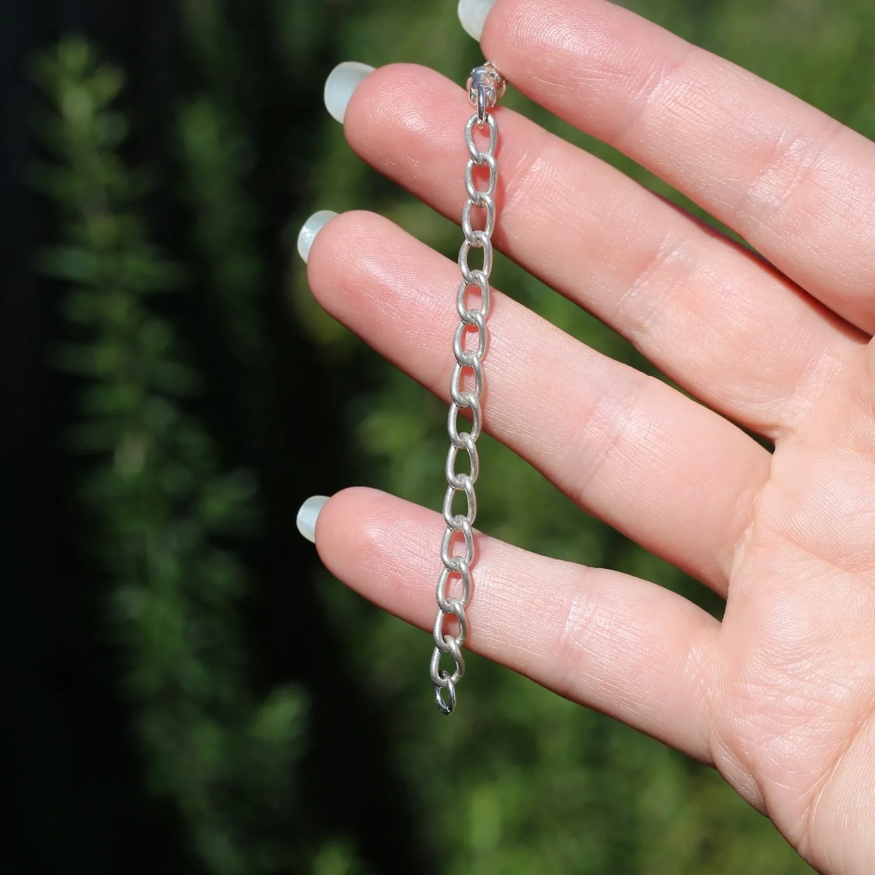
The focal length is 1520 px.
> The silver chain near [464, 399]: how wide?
0.4 centimetres
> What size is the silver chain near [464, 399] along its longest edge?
7.8 centimetres
